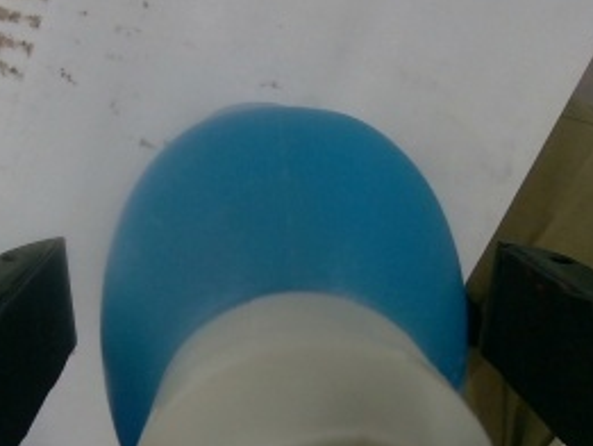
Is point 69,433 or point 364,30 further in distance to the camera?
point 69,433

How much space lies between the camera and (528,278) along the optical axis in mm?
90

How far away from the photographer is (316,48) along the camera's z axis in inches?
8.45

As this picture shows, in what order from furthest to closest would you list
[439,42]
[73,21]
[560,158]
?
[560,158], [439,42], [73,21]

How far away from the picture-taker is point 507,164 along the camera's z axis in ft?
0.774

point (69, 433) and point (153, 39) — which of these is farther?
point (69, 433)

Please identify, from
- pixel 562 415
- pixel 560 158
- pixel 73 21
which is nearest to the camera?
pixel 562 415

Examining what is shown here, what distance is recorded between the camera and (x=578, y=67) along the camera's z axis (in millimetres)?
232

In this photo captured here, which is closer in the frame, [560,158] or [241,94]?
[241,94]

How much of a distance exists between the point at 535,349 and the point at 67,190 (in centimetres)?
19.4

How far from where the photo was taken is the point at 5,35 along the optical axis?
0.196 meters

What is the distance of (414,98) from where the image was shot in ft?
0.737

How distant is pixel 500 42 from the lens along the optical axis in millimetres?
225

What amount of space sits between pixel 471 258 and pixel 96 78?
0.188 meters

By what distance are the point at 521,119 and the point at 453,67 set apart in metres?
0.039

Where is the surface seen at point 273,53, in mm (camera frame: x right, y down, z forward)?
(-10, -72, 212)

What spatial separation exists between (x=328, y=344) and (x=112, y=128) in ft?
0.638

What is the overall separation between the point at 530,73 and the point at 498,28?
2.4 cm

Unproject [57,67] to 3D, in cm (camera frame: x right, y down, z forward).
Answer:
(-10.3, -6.7, 20.1)

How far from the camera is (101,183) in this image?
21.4 centimetres

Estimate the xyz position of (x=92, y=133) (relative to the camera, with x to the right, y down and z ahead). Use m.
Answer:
(-0.091, -0.040, 0.209)

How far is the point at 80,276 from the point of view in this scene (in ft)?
0.728

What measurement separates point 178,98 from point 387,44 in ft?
0.303
